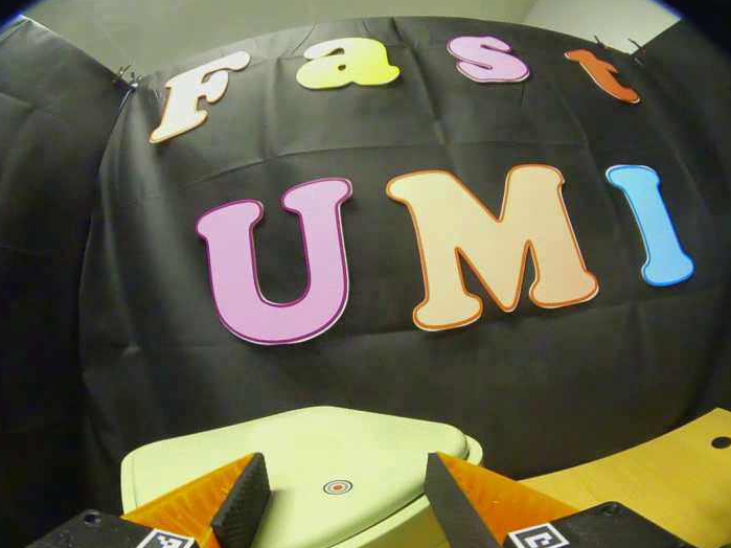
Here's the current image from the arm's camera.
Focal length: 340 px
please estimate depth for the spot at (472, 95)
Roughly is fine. approximately 59 centimetres
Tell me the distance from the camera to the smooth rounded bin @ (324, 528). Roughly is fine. approximately 9 centimetres
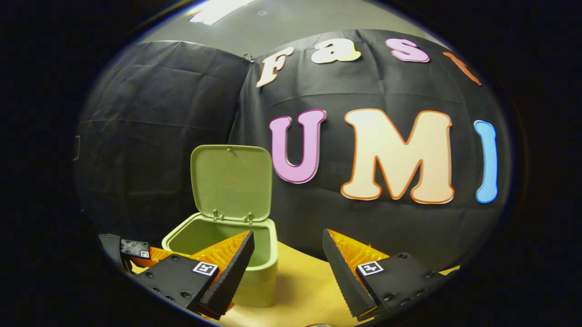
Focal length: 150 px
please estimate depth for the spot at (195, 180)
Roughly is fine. approximately 28 centimetres
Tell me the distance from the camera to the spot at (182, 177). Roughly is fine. approximately 71 centimetres
